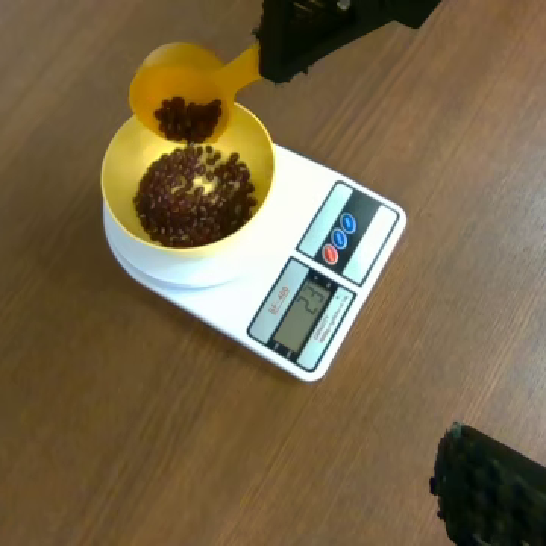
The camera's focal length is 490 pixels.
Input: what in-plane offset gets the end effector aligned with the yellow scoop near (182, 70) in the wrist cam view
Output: left 1.9 centimetres; up 5.3 centimetres
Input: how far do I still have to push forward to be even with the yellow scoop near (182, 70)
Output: 23.4 centimetres
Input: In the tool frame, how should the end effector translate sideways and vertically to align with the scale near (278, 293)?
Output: right 4.5 centimetres; down 9.9 centimetres
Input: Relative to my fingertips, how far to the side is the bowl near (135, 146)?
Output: left 5.9 centimetres
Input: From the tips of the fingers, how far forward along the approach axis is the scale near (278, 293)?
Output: 24.7 centimetres
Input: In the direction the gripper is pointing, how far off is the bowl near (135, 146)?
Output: 29.3 centimetres
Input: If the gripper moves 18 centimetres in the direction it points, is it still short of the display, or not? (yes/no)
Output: yes
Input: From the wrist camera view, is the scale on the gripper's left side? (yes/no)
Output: no
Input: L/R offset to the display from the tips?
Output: right 6.7 centimetres
